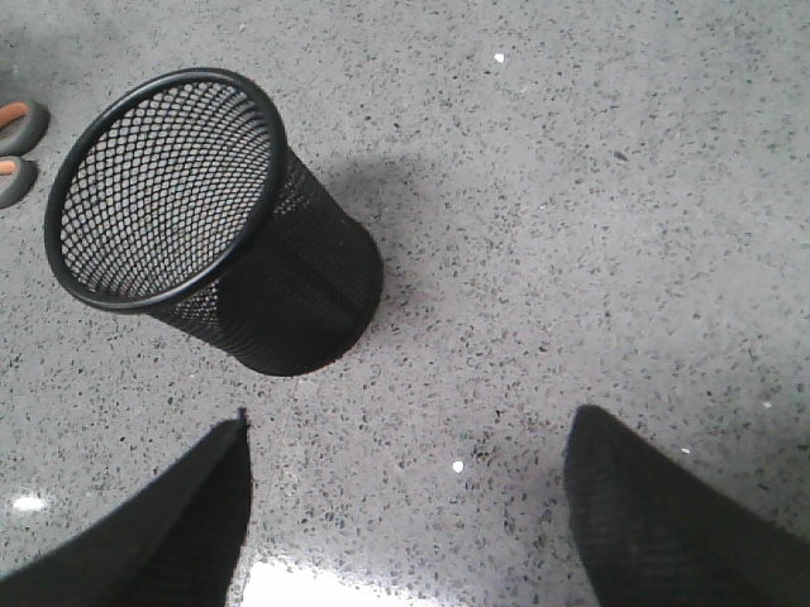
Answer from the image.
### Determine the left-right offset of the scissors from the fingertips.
231 millimetres left

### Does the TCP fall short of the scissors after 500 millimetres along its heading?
no

